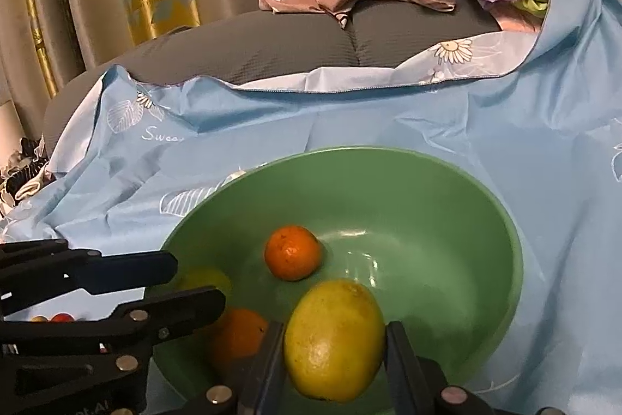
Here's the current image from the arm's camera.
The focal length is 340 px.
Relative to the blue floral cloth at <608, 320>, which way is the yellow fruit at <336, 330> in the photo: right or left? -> Left
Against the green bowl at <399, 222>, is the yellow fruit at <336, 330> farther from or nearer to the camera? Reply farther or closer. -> Closer
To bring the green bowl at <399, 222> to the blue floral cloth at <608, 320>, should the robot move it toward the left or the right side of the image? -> Right
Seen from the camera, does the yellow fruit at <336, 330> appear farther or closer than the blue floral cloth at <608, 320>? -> Closer
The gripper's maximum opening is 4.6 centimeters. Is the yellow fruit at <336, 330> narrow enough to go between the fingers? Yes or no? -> Yes
